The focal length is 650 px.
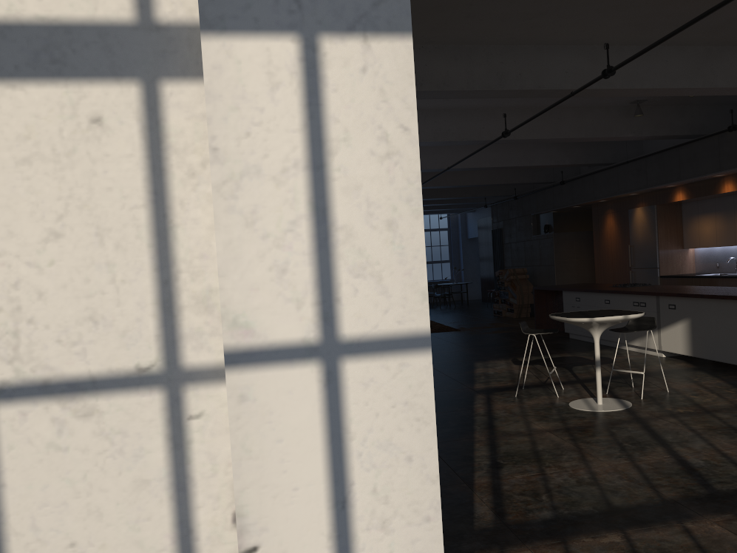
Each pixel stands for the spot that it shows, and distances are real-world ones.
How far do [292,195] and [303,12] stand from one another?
1.14 ft

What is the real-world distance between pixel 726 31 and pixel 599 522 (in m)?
6.13

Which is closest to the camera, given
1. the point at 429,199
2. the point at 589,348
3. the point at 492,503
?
the point at 492,503

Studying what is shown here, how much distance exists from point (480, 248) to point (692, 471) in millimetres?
20604

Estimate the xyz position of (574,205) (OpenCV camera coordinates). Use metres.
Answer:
(4.76, -1.65, 14.98)

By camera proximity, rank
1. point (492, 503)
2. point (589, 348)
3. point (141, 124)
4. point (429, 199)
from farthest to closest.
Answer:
1. point (429, 199)
2. point (589, 348)
3. point (492, 503)
4. point (141, 124)

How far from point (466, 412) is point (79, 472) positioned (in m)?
5.74

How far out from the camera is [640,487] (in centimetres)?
422

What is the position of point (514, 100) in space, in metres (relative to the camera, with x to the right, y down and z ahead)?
(2.22, -2.68, 9.98)

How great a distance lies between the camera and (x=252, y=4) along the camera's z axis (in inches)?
49.2

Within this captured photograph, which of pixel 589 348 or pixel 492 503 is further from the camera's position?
pixel 589 348

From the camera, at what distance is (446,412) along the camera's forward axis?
6812mm

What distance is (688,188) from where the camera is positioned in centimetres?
1167

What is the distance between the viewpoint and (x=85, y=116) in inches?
52.5

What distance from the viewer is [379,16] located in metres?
1.29

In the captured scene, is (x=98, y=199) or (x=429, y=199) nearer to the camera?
(x=98, y=199)

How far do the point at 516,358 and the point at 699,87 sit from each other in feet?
15.0

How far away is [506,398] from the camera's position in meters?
7.25

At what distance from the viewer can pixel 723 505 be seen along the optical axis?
3823 millimetres

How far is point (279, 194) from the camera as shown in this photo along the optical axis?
1.26 meters

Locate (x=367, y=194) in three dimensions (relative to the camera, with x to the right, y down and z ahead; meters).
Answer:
(0.00, -0.16, 1.29)

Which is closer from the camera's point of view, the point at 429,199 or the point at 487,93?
the point at 487,93

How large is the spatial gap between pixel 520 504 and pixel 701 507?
1070mm
